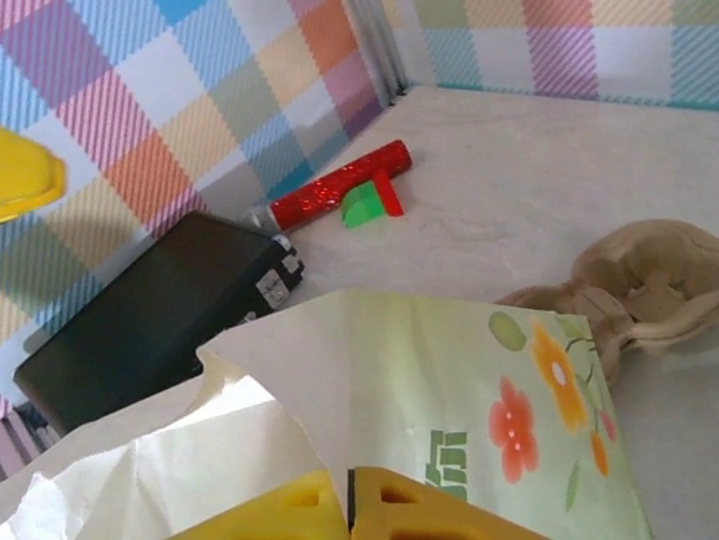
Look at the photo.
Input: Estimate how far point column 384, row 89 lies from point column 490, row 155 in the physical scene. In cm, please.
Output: 32.2 centimetres
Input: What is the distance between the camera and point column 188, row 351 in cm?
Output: 56.7 centimetres
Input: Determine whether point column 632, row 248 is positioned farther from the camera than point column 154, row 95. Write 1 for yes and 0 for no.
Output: 0
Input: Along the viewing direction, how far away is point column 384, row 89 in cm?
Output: 96.4 centimetres
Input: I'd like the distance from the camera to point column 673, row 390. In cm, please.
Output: 42.6 centimetres
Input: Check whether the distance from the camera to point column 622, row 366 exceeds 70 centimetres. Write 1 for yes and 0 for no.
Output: 0
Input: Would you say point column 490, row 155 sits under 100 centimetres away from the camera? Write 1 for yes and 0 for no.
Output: 1
